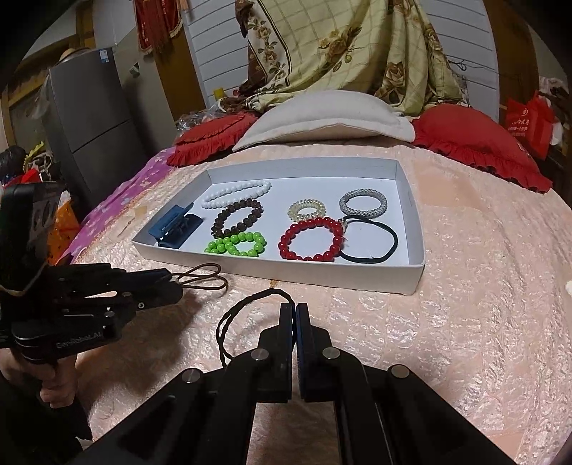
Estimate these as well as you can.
the spot at column 256, row 137 depth value ... 0.483 m
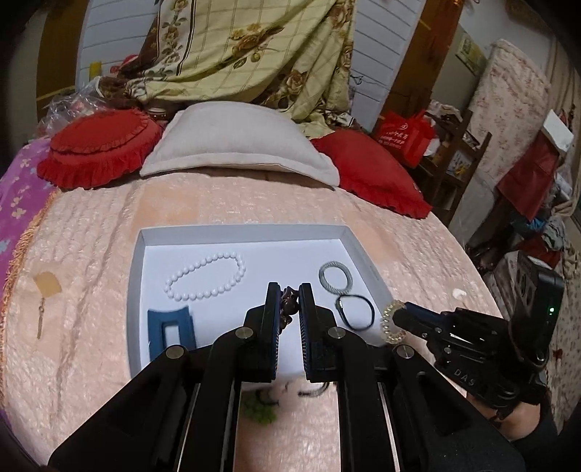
the spot at column 314, row 257 depth value ... 0.355 m
